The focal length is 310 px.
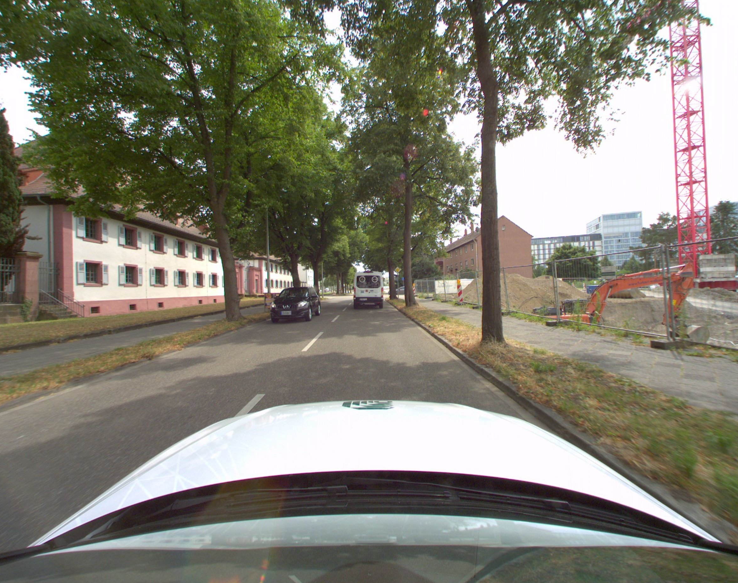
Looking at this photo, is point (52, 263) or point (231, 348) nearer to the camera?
point (231, 348)

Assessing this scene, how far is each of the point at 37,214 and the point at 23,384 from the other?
66.8 ft

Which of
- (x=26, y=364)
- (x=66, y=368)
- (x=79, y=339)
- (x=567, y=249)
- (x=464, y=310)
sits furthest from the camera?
(x=567, y=249)

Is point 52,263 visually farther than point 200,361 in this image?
Yes

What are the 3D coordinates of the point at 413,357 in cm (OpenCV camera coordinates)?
(93, 136, 647)

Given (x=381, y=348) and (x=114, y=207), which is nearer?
(x=381, y=348)

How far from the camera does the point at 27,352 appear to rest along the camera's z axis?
7.61m

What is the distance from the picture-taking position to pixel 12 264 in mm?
15984

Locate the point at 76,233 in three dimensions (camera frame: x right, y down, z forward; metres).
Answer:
(-18.36, -3.58, 18.80)

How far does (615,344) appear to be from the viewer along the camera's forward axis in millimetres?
6540

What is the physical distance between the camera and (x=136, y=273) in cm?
2375

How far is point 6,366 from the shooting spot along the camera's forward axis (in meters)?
6.21

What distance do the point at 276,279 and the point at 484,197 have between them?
58324 mm

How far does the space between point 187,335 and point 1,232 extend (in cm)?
1372

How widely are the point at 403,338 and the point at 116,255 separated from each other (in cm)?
2359

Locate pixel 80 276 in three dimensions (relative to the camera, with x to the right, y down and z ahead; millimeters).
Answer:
(-18250, -934, 18985)

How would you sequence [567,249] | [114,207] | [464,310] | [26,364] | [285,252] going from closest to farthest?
[26,364] → [114,207] → [464,310] → [285,252] → [567,249]

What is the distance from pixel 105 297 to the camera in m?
20.9

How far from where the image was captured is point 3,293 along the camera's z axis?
15653mm

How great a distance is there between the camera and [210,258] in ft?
115

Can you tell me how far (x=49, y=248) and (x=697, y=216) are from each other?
215ft

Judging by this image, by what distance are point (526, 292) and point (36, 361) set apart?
3323 cm

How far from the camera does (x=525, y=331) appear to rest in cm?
860
